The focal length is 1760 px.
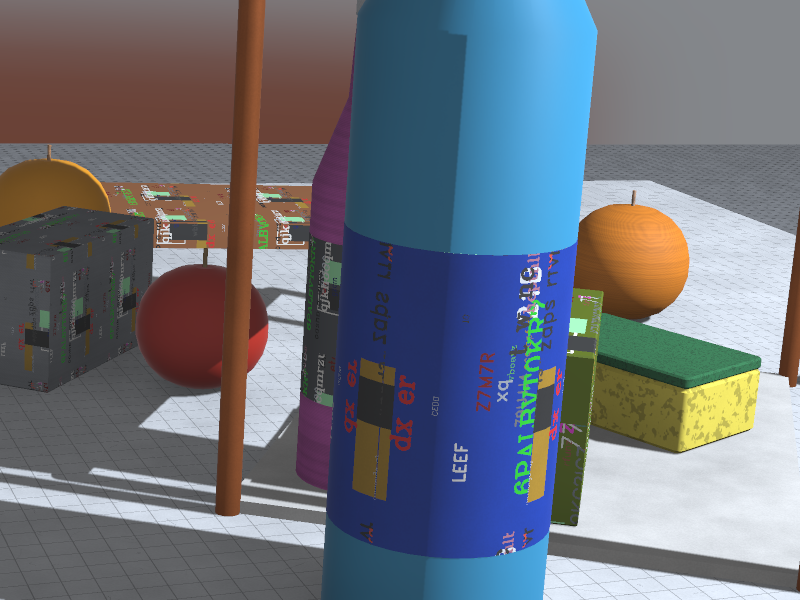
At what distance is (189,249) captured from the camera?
4.208 feet

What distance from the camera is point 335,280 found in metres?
0.78

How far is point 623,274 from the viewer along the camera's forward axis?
113.2 centimetres

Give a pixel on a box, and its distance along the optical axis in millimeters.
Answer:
(70, 293), 940 millimeters

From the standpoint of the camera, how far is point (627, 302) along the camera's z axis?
1.14 meters

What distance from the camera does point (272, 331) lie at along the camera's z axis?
1082 millimetres

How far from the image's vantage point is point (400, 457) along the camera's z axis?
2.104ft

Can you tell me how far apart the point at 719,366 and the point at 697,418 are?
0.103 ft

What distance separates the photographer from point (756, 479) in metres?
0.86

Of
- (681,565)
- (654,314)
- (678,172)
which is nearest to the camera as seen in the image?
(681,565)

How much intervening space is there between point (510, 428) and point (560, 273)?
59 millimetres

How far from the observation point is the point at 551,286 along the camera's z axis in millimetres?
637

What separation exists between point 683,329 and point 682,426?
0.28m

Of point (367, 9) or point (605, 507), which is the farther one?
point (605, 507)

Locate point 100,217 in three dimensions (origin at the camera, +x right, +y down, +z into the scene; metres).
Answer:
(-0.174, -0.048, 1.018)

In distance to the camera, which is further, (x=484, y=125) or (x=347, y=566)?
(x=347, y=566)

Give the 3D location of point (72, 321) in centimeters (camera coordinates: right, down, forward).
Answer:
(-17.7, 1.2, 94.7)

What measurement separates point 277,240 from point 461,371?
0.69 metres
